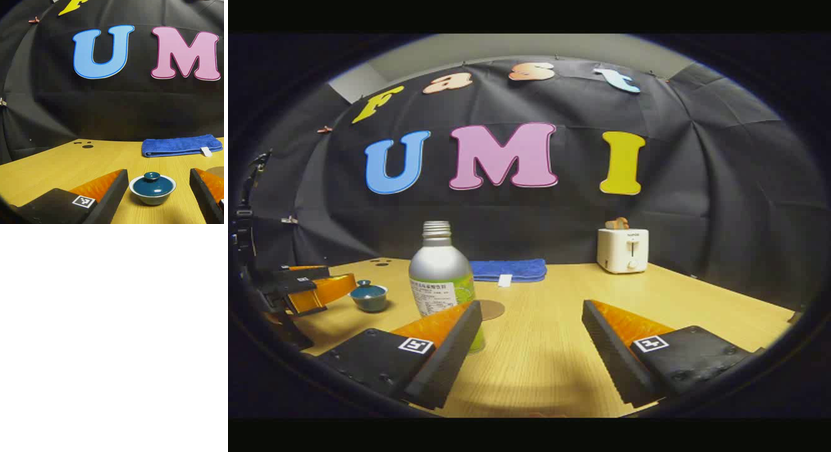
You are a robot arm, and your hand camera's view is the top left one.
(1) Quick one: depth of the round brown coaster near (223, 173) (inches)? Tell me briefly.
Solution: 7.8 in.
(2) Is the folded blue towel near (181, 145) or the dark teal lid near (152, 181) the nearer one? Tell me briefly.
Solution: Pretty sure it's the dark teal lid.
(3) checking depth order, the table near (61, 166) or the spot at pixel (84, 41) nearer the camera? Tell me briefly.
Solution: The table near (61, 166), by the look of it.
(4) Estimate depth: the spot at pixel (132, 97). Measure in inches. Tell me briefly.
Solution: I'd say 24.5 in.
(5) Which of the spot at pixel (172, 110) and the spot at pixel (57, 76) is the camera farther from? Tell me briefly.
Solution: The spot at pixel (57, 76) is farther.
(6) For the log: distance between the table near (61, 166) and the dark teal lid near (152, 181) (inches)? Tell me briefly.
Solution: Straight line: 13.0 in.
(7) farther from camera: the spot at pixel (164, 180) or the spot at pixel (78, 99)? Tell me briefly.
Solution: Looks like the spot at pixel (78, 99).
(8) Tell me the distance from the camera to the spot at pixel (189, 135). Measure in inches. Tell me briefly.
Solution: It's 23.0 in away.
